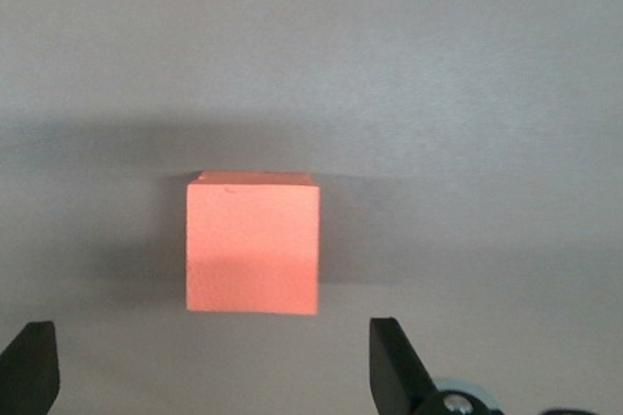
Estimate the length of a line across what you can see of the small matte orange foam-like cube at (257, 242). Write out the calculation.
Actual size ~ 5.9 cm
Edges: (188, 241), (318, 243)
Apparent size = sqrt((318 - 188)**2 + (243 - 241)**2) = 130 px
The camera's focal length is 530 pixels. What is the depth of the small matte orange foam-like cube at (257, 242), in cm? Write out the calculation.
Depth = focal length * actual size / apparent size = 530 * 5.9 / 130 = 24.1 cm
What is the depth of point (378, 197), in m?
0.29
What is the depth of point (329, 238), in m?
0.30
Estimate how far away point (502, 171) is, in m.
0.29
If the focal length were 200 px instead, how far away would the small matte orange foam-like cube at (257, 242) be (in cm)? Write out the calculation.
Depth = focal length * actual size / apparent size = 200 * 5.9 / 130 = 9.1 cm
